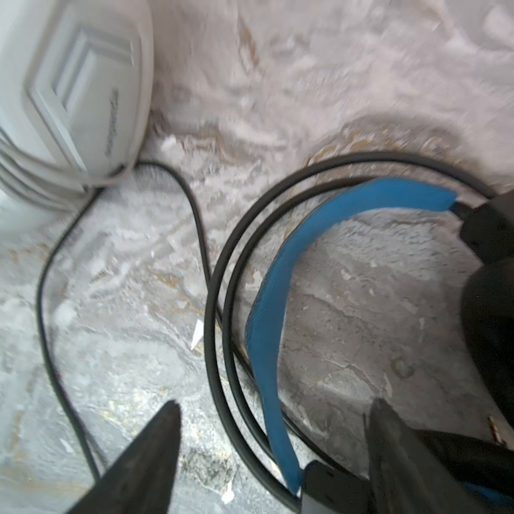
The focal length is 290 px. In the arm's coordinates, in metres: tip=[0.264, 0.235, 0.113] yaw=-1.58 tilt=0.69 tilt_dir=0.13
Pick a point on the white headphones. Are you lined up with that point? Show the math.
White headphones: at (43, 88)
Where the gripper would land, going straight down: (285, 367)
Gap right in the image ≈ -0.104 m
Gap up in the image ≈ 0.126 m
Image right, in the arm's axes = (cos(yaw), sin(yaw)) = (cos(-1.58), sin(-1.58)) = (-0.009, -1.000)
Image up, in the arm's axes = (-sin(yaw), cos(yaw)) = (1.000, -0.009)
Move = gap right × image right + gap up × image up = -0.104 × (-0.009, -1.000) + 0.126 × (1.000, -0.009) = (0.127, 0.103) m
Target = tip + move = (0.264, 0.235) + (0.127, 0.103) = (0.391, 0.338) m
Distance to move = √(0.127² + 0.103²) = 0.164 m
Lined up (within 0.02 m)? 0.164 ≥ 0.02, so no
